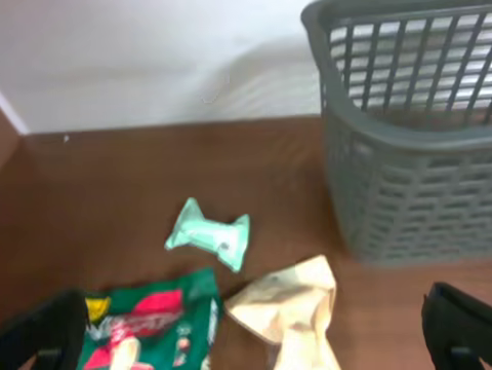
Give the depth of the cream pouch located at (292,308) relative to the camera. 0.393 meters
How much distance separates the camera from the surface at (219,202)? 0.578 meters
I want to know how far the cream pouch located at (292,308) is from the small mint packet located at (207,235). 0.162 meters
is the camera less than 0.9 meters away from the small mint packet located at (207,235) Yes
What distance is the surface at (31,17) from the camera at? 0.598 meters
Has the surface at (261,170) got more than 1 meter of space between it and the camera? No
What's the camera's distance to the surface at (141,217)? 0.576 meters
